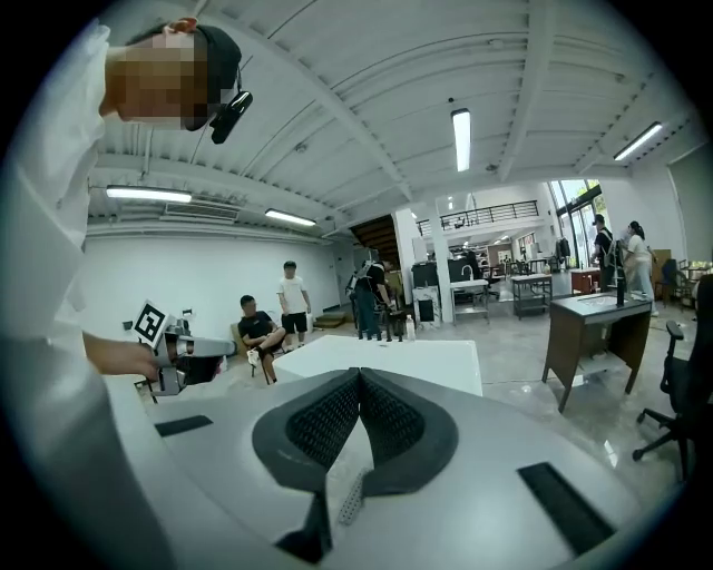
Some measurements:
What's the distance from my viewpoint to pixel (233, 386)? 1.71 meters
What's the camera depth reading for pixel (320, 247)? 5.22 meters
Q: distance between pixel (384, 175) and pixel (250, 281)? 3.46 meters
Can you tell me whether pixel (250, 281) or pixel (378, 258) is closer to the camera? pixel (250, 281)
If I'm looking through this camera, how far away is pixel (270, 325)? 2.11 meters
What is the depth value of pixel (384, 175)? 2.56 meters
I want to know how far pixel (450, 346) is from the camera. 1.12 meters
